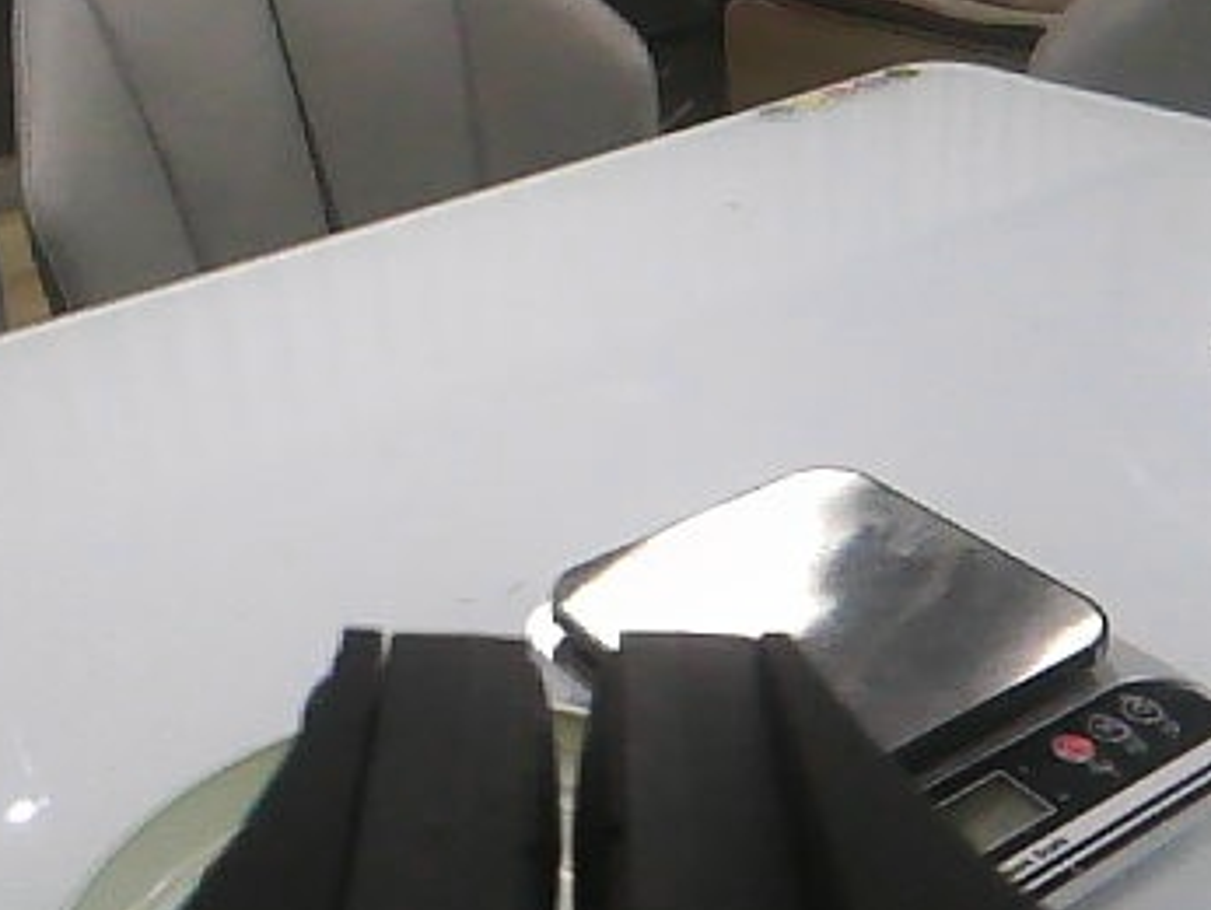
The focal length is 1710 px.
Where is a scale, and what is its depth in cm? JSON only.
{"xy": [1048, 736], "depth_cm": 50.6}
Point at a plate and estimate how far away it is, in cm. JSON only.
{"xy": [162, 859], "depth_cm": 49.6}
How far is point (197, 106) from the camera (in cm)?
124.3
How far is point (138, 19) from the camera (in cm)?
121.7
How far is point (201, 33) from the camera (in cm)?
124.7
